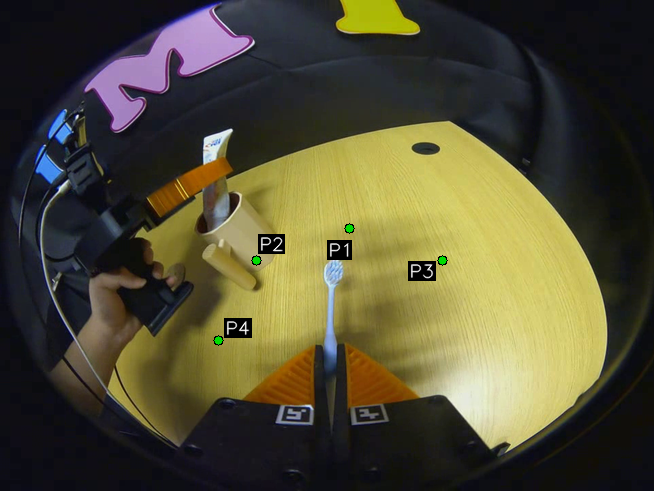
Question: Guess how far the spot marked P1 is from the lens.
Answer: 0.309 m

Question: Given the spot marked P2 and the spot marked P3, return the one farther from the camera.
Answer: the spot marked P2

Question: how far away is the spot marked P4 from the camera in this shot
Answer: 0.262 m

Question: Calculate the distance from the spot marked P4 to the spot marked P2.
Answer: 0.149 m

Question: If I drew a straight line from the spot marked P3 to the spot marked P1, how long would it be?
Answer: 0.138 m

